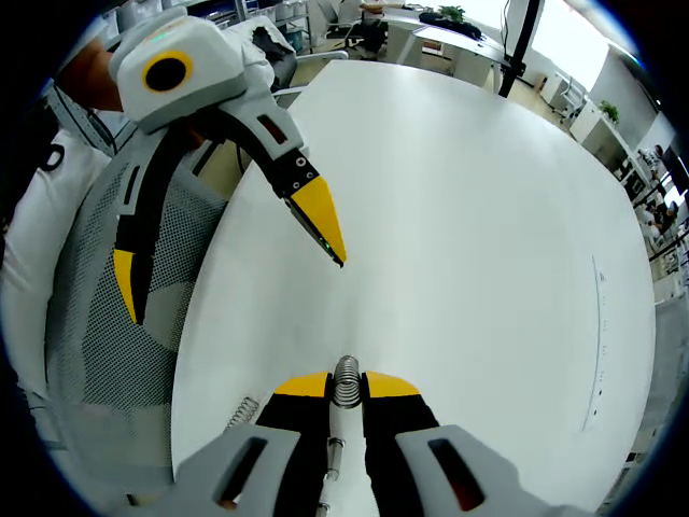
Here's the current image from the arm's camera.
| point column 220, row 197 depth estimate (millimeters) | 252 |
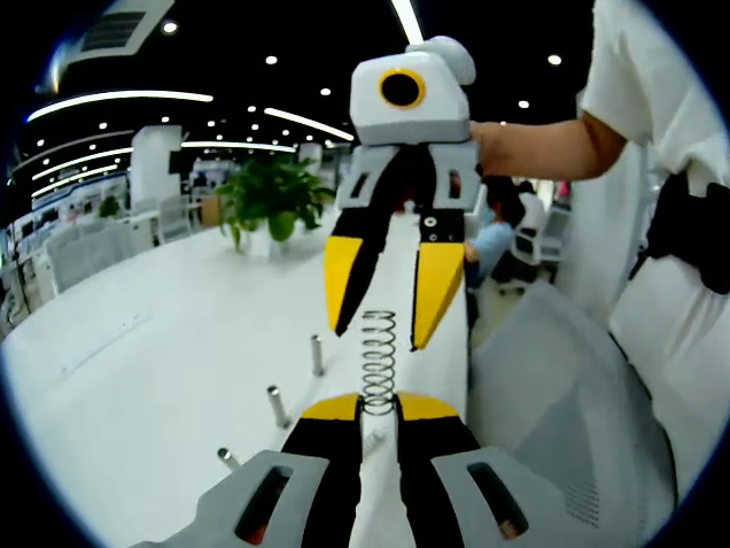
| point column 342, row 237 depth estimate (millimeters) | 127 |
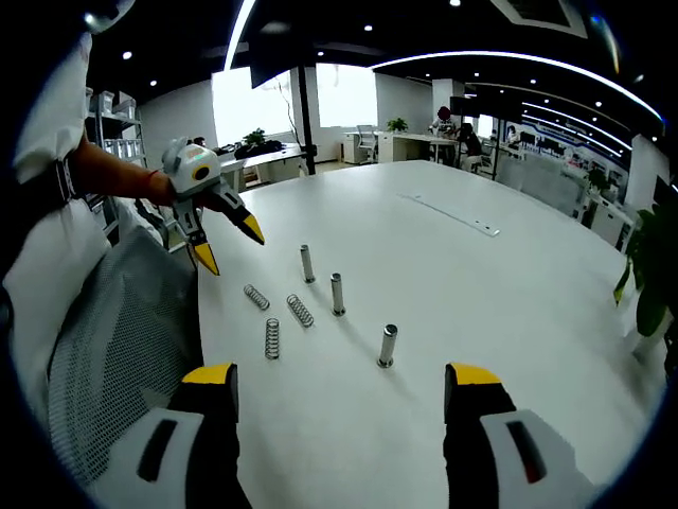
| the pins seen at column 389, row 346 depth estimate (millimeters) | 191 |
